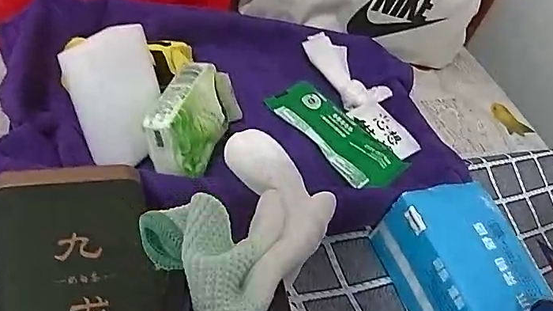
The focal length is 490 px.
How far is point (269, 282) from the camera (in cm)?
11.7
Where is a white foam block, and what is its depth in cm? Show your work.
Location: (107, 104)
Endpoints: (75, 109), (158, 86)
Apparent span = √((158 − 75)² + (109 − 86)²) = 86 px
Real span ≈ 5.4 cm
Distance = focal length × real span / apparent span = 490 × 5.4 / 86 = 30.8 cm
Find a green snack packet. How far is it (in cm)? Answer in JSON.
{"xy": [186, 119], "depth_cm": 29.4}
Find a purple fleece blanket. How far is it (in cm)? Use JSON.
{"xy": [230, 39], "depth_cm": 43.5}
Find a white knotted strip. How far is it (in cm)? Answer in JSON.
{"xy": [336, 67], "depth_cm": 43.5}
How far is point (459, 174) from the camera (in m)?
0.360
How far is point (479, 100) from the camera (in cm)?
55.6
